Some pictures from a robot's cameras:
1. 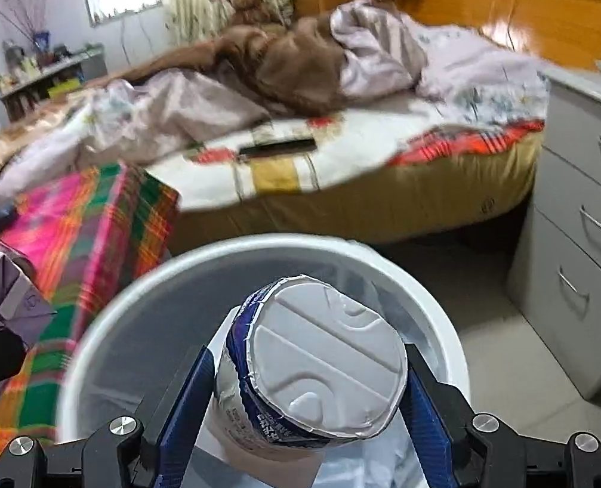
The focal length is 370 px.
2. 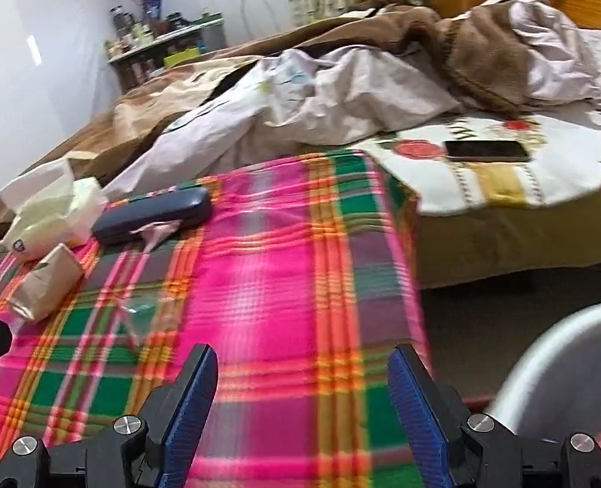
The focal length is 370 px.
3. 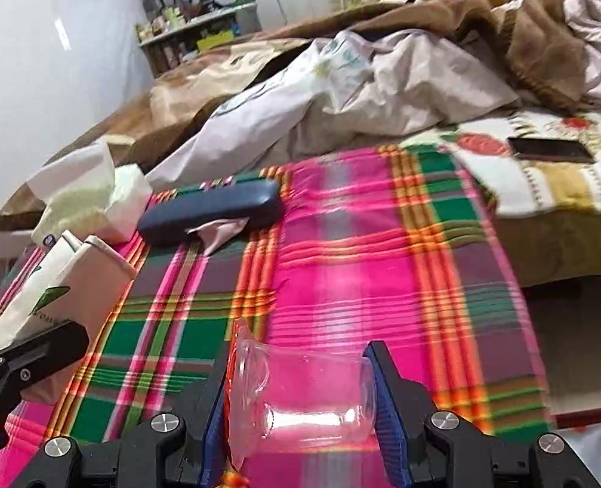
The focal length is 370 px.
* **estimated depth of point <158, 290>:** 296 mm
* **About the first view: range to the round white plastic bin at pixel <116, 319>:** 234 mm
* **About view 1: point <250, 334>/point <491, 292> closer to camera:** point <250, 334>
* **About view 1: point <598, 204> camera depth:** 488 mm
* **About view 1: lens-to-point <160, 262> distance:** 456 mm
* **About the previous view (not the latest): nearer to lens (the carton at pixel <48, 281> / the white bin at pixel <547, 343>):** the white bin
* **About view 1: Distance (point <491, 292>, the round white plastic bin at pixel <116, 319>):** 898 mm
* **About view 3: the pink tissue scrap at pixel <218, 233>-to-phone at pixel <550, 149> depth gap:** 193 mm
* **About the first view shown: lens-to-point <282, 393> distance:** 83 mm
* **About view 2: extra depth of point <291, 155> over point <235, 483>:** 512 mm
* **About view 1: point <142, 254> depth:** 413 mm
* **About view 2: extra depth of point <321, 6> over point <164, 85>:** 835 mm
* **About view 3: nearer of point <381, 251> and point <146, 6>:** point <381, 251>
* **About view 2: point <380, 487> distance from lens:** 148 mm
